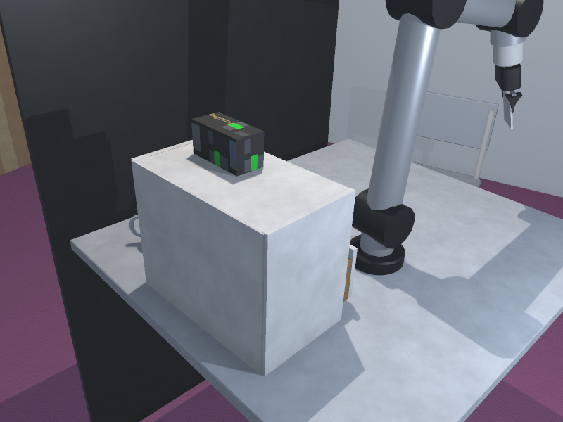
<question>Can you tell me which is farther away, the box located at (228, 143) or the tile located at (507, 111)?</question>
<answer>tile</answer>
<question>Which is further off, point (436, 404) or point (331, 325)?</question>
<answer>point (331, 325)</answer>
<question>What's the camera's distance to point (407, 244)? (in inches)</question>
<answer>50.7</answer>
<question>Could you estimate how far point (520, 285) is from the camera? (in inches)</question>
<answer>45.4</answer>
